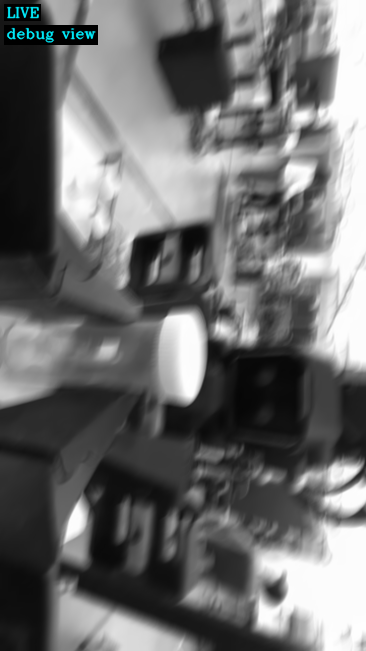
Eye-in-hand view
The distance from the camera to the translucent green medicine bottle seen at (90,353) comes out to 0.3 feet.
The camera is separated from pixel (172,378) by 0.3 feet.
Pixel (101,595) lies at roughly 1.9 feet from the camera.
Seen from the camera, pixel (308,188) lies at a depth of 17.2 feet.
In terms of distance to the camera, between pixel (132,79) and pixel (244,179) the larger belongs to pixel (244,179).
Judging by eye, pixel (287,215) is 17.5 feet from the camera.
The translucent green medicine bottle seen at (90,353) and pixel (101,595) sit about 2.2 feet from each other.
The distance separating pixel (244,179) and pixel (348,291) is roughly 8.0 feet.
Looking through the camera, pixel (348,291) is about 16.4 feet away.
